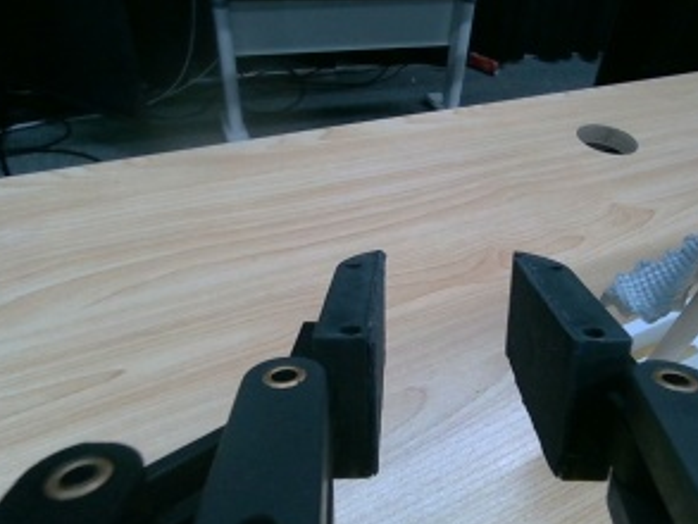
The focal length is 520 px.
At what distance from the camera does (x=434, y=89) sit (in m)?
1.96

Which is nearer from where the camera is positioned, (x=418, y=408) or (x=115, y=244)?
(x=418, y=408)

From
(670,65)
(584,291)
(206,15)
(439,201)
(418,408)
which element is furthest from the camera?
(206,15)

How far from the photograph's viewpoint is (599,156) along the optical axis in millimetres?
382

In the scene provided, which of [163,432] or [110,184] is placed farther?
[110,184]

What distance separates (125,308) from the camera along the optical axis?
10.20 inches

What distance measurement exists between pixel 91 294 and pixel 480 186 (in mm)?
239

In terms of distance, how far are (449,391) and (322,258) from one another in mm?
104

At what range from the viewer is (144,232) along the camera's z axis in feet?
0.99

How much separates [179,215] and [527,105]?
0.31m

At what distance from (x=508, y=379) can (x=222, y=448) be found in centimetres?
19.5

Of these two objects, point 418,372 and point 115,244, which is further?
point 115,244

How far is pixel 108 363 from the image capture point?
235mm

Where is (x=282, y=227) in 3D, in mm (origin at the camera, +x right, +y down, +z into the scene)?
(-38, -20, 308)

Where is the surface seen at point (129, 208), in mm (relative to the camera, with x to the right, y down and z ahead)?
(-127, -31, 317)

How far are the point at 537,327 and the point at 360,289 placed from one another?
0.101ft

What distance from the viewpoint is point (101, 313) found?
256mm

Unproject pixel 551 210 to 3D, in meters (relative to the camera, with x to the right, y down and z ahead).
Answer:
(0.133, -0.034, 0.328)

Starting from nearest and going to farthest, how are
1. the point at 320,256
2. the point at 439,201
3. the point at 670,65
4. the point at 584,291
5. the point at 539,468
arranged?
the point at 584,291 < the point at 539,468 < the point at 320,256 < the point at 439,201 < the point at 670,65

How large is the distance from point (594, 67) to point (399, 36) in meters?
1.21

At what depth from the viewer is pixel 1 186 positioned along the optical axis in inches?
12.91

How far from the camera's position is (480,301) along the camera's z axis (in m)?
0.27

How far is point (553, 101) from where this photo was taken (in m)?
0.45
